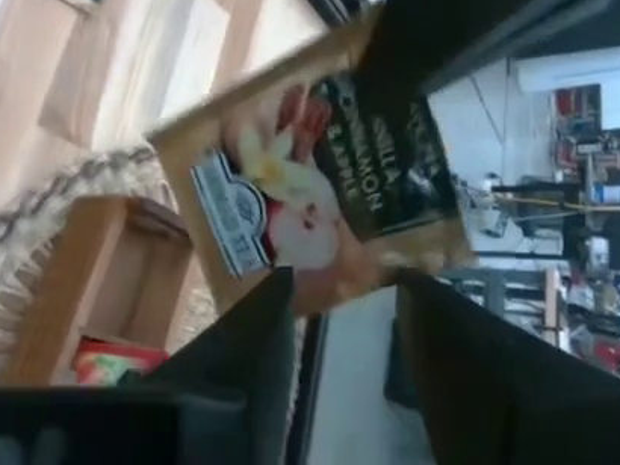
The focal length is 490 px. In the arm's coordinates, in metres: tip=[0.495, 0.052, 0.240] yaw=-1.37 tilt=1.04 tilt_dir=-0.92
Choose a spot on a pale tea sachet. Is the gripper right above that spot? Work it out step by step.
Pale tea sachet: at (306, 187)
Where the gripper would land: (247, 273)
Error right in the image ≈ 0.004 m
Error up in the image ≈ 0.022 m
Image right, in the arm's axes = (cos(yaw), sin(yaw)) = (cos(-1.37), sin(-1.37)) = (0.199, -0.980)
Image up, in the arm's axes = (-sin(yaw), cos(yaw)) = (0.980, 0.199)
Move = error right × image right + error up × image up = 0.004 × (0.199, -0.980) + 0.022 × (0.980, 0.199) = (0.022, 0.000) m
New position = tip + move = (0.495, 0.052) + (0.022, 0.000) = (0.517, 0.052) m
Length of the move = √(0.022² + 0.000²) = 0.022 m
Lined up (within 0.02 m)? 0.022 ≥ 0.02, so no
